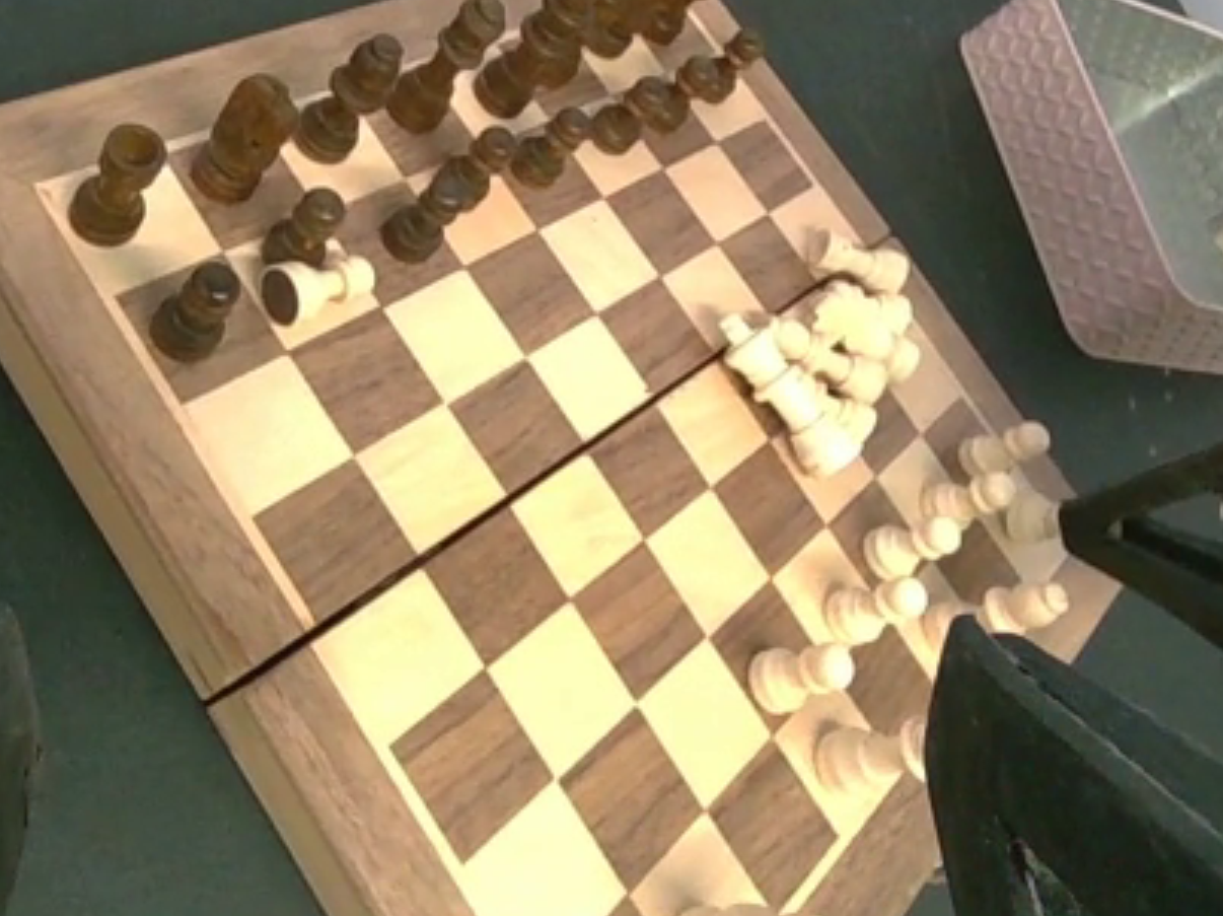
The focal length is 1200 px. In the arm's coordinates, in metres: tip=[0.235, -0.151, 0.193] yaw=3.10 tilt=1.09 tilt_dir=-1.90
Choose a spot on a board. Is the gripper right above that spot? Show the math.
Board: pixel (266, 461)
Going straight down, the gripper lands at: (30, 891)
Offset right in the image ≈ 0.029 m
Offset up in the image ≈ 0.089 m
Image right, in the arm's axes = (cos(yaw), sin(yaw)) = (cos(3.10), sin(3.10)) = (-0.999, 0.042)
Image up, in the arm's axes = (-sin(yaw), cos(yaw)) = (-0.042, -0.999)
Move = offset right × image right + offset up × image up = 0.029 × (-0.999, 0.042) + 0.089 × (-0.042, -0.999) = (-0.033, -0.088) m
New position = tip + move = (0.235, -0.151) + (-0.033, -0.088) = (0.202, -0.239) m
Distance to move = √((-0.033)² + (-0.088)²) = 0.094 m
Lined up (within 0.02 m)? 0.094 ≥ 0.02, so no
